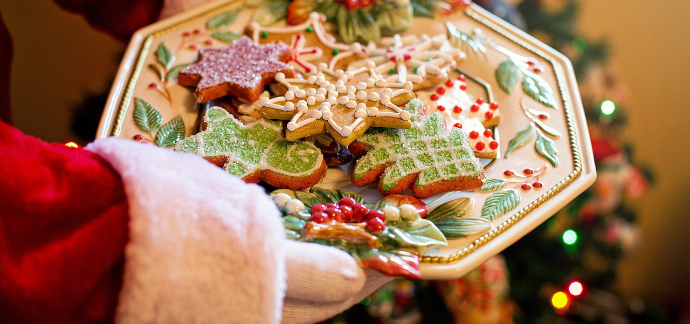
* **the snowflake cookie seen at (339, 103) distance to camera:** 16.5 inches
* **depth at the second green tree cookie seen at (416, 158):** 15.7 inches
* **pixel (181, 113) camera distance:** 17.3 inches
* **nearest to cam (pixel (178, 200)|pixel (447, 248)):** pixel (178, 200)
* **the pink glittered star cookie seen at (235, 69) distance to camera:** 17.5 inches
* **the green christmas tree cookie seen at (255, 151) distance from the second green tree cookie seen at (416, 158):** 3.6 inches
* **direct distance the pink glittered star cookie seen at (235, 69)–the snowflake cookie seen at (339, 103):** 3.0 inches
* **estimated depth of the green christmas tree cookie seen at (255, 151):** 15.7 inches
